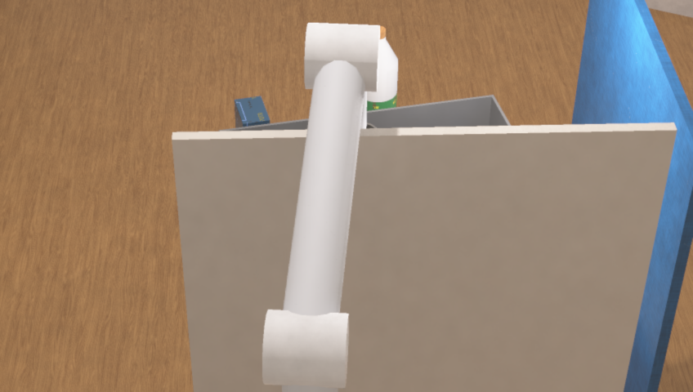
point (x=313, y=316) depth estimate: 1.80 meters
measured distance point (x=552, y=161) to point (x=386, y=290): 0.37 meters
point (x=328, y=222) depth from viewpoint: 1.88 meters
